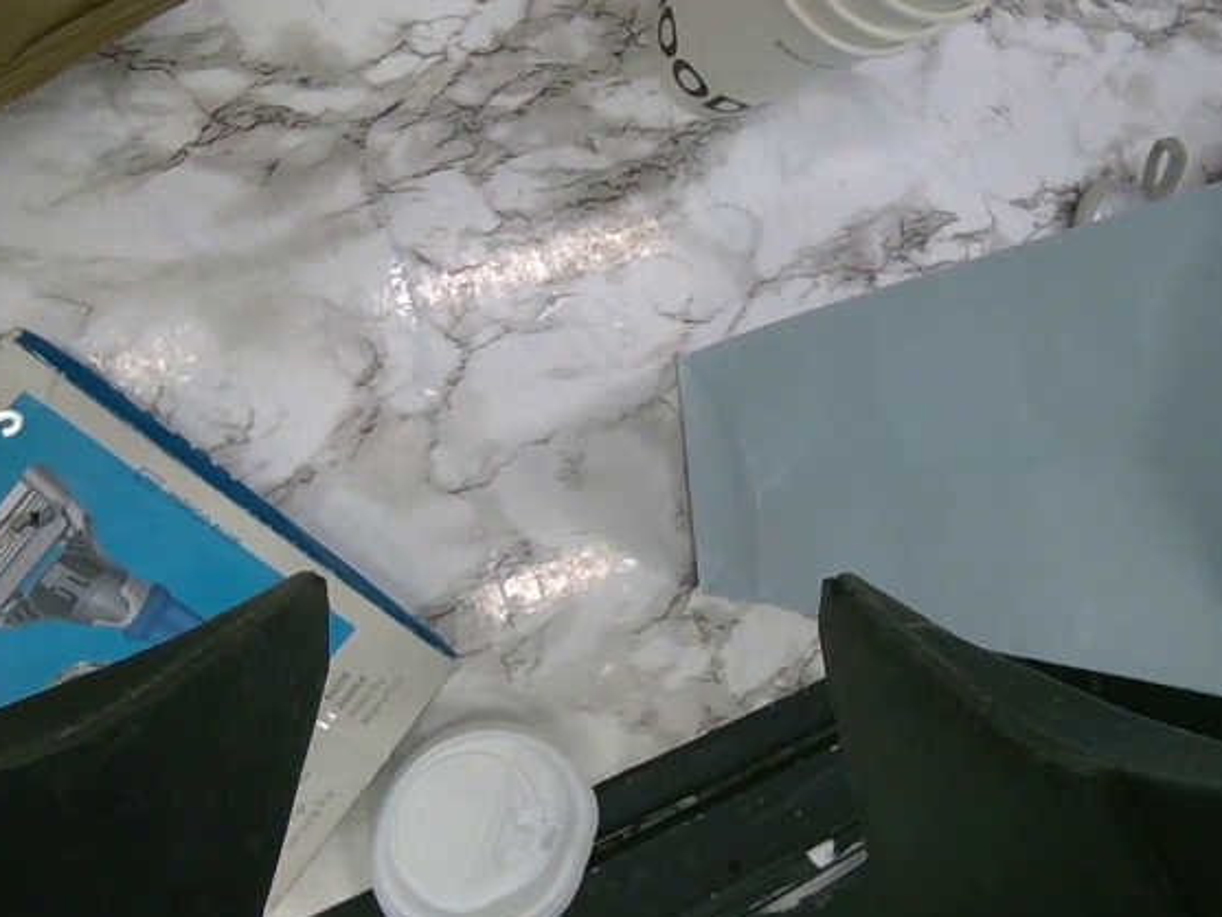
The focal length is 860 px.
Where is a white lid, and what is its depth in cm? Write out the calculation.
Position in the image: (485, 819)
Edges: (382, 800), (579, 879)
Size in pixels = sqrt((579 - 382)^2 + (879 - 800)^2) = 212 px
Real size ≈ 8.9 cm
Depth = focal length * real size / size in pixels = 860 * 8.9 / 212 = 36.1 cm
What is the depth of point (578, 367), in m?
0.377
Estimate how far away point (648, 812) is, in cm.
40.6
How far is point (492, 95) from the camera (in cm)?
35.7
